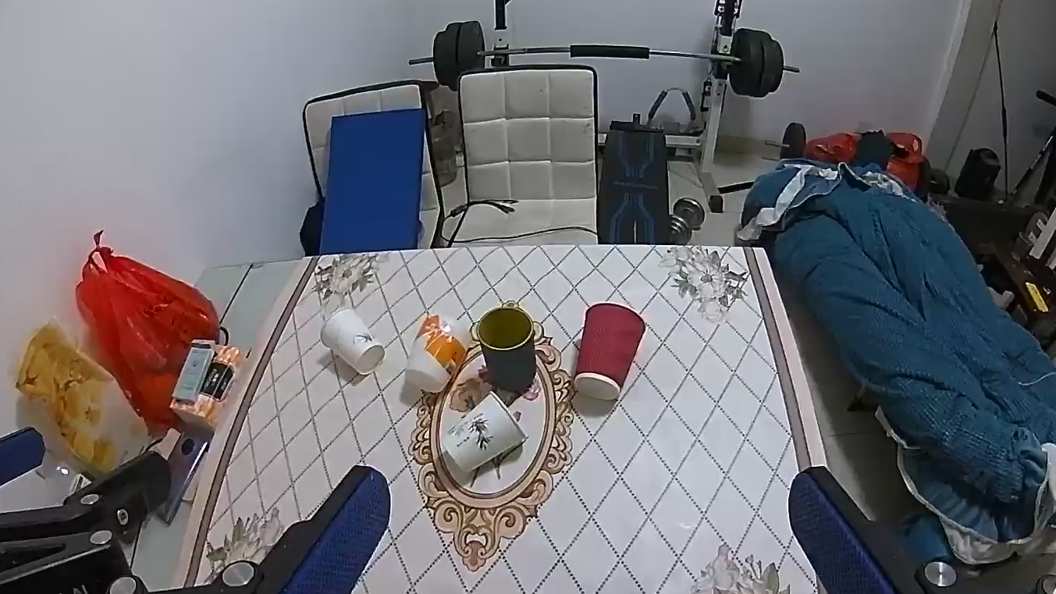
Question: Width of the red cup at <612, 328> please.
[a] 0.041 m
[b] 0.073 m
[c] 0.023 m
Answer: b

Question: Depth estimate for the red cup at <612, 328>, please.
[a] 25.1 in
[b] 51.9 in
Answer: a

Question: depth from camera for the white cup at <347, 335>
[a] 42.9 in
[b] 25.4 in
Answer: b

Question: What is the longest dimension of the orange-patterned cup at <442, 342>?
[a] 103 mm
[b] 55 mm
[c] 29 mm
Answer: a

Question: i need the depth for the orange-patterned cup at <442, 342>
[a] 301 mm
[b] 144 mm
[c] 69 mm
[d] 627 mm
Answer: d

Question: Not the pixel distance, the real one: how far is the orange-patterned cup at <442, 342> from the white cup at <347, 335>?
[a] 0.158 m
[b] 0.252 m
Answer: a

